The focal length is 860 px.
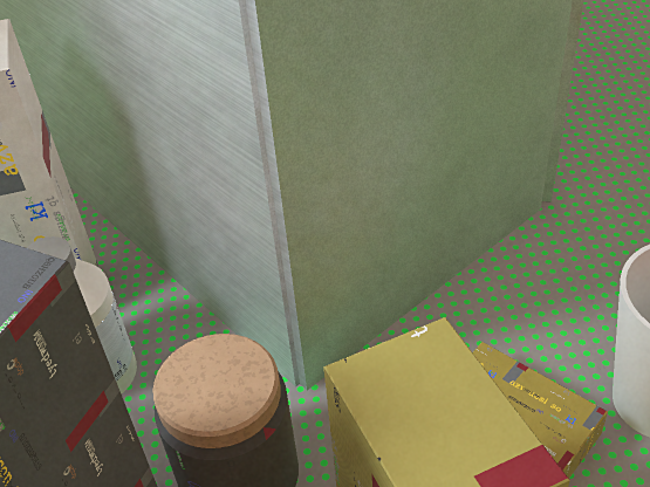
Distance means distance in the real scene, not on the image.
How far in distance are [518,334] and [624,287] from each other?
0.415ft

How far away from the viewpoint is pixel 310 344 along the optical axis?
0.557m

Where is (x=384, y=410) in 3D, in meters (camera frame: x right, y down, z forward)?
(0.027, 0.075, 0.384)

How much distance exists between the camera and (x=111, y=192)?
2.209ft

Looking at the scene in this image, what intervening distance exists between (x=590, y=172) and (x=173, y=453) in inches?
17.21

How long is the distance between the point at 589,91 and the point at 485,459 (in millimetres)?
533

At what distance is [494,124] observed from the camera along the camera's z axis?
579mm

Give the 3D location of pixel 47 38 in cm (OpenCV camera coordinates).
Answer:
(-19.5, -14.5, 60.0)

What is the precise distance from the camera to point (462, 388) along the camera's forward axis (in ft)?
1.280

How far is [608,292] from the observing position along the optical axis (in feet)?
2.064

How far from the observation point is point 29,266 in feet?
1.060

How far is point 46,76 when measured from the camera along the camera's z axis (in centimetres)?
64.7

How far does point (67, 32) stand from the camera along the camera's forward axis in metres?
0.565

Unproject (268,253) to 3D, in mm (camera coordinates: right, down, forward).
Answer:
(-33, 6, 503)

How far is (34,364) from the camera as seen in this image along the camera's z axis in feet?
1.053
